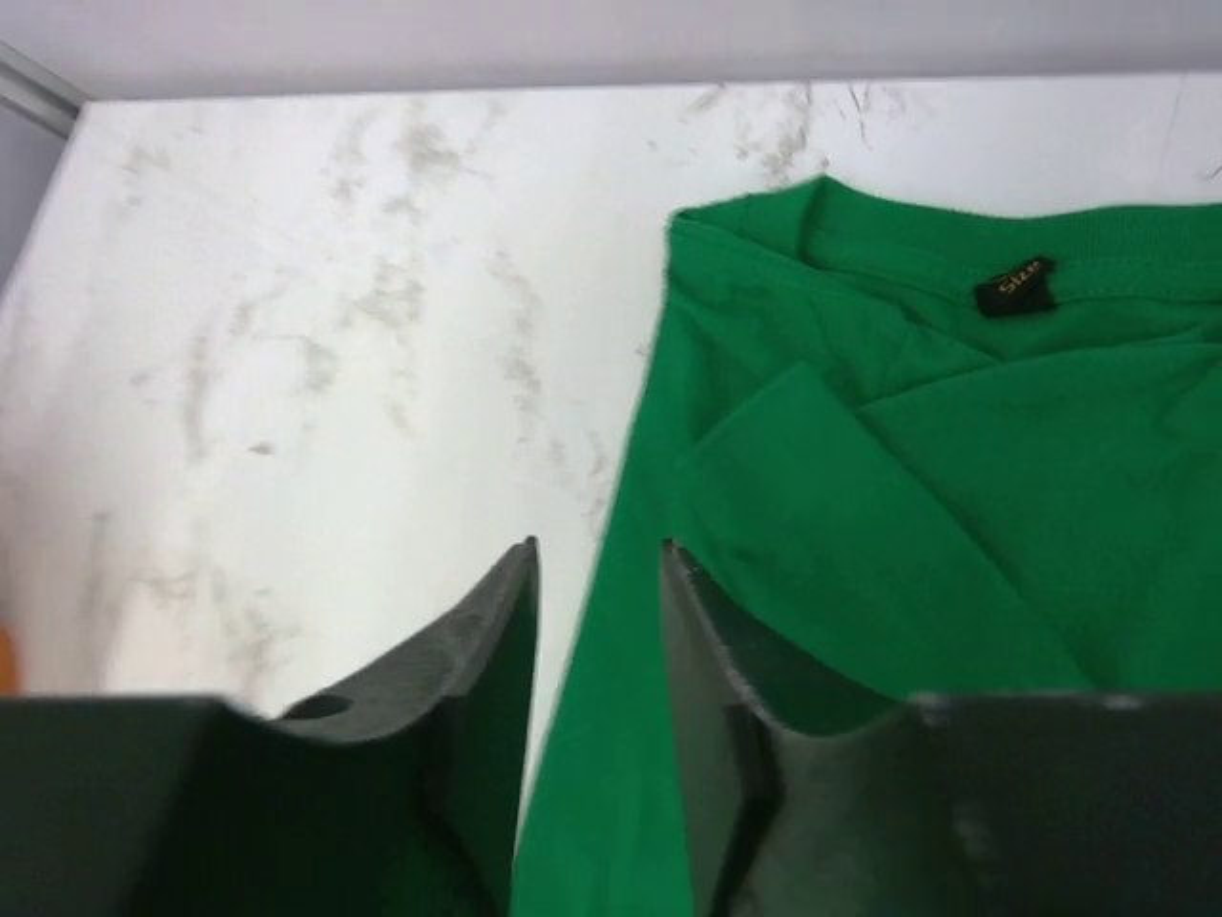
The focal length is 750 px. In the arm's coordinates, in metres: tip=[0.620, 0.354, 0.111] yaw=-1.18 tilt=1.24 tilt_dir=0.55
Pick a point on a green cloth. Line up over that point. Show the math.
Green cloth: at (957, 497)
Going straight down, the gripper lands at: (714, 612)
Offset right in the image ≈ 0.067 m
Offset up in the image ≈ 0.021 m
Image right, in the arm's axes = (cos(yaw), sin(yaw)) = (cos(-1.18), sin(-1.18)) = (0.381, -0.925)
Image up, in the arm's axes = (-sin(yaw), cos(yaw)) = (0.925, 0.381)
Move = offset right × image right + offset up × image up = 0.067 × (0.381, -0.925) + 0.021 × (0.925, 0.381) = (0.045, -0.054) m
Target = tip + move = (0.620, 0.354) + (0.045, -0.054) = (0.665, 0.300) m
Distance to move = √(0.045² + (-0.054)²) = 0.070 m
Already lined up (within 0.02 m)? 0.070 ≥ 0.02, so no
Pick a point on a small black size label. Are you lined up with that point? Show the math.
Small black size label: at (1012, 295)
Going straight down, the gripper lands at: (714, 612)
Offset right in the image ≈ 0.088 m
Offset up in the image ≈ 0.072 m
Image right, in the arm's axes = (cos(yaw), sin(yaw)) = (cos(-1.18), sin(-1.18)) = (0.381, -0.925)
Image up, in the arm's axes = (-sin(yaw), cos(yaw)) = (0.925, 0.381)
Move = offset right × image right + offset up × image up = 0.088 × (0.381, -0.925) + 0.072 × (0.925, 0.381) = (0.100, -0.054) m
Target = tip + move = (0.620, 0.354) + (0.100, -0.054) = (0.720, 0.300) m
Distance to move = √(0.100² + (-0.054)²) = 0.114 m
Lined up (within 0.02 m)? 0.114 ≥ 0.02, so no
